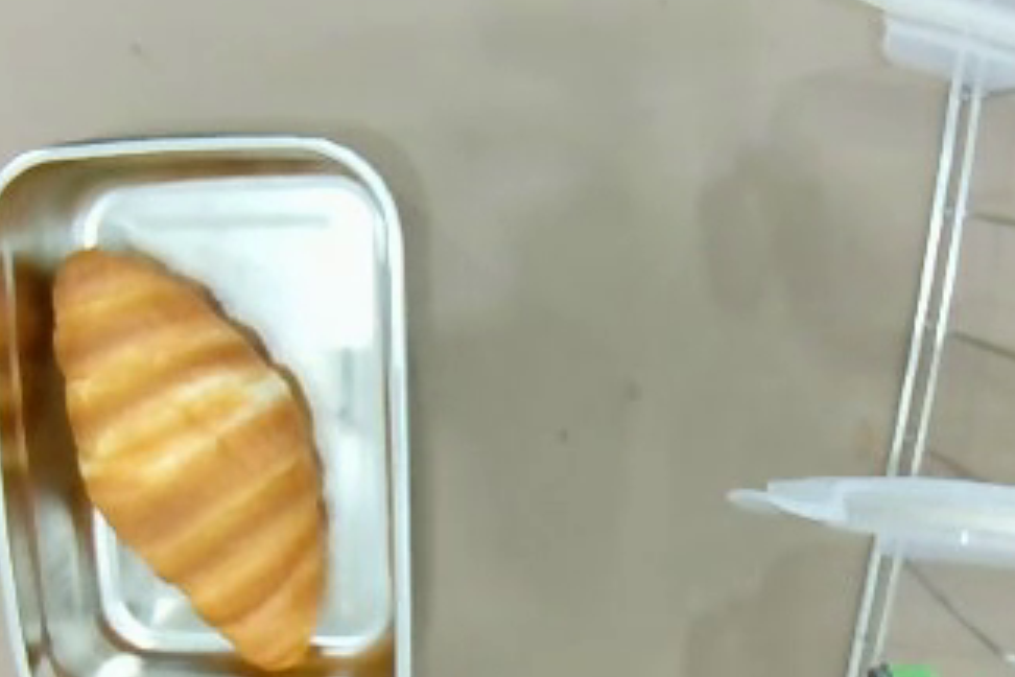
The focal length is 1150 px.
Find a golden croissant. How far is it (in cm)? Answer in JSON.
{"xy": [192, 434], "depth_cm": 32.6}
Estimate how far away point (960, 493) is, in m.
0.22
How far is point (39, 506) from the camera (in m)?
0.34
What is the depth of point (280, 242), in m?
0.35
